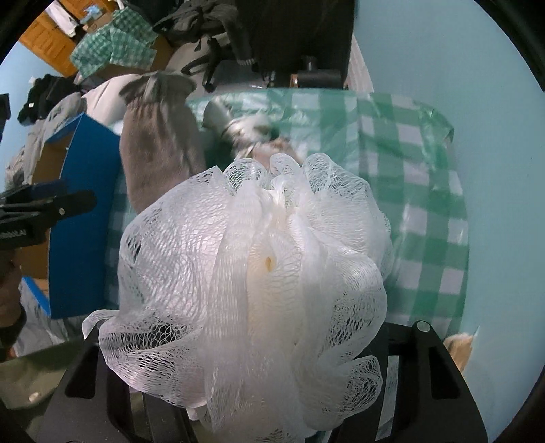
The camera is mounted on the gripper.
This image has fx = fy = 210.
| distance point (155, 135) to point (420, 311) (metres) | 0.310 |
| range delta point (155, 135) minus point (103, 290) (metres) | -0.119 |
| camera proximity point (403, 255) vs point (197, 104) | point (403, 255) |
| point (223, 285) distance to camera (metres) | 0.066 |
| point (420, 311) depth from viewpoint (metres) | 0.166 |
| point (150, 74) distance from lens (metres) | 0.122 |
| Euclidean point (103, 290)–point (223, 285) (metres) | 0.339 |
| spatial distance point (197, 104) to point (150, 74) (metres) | 0.159 |
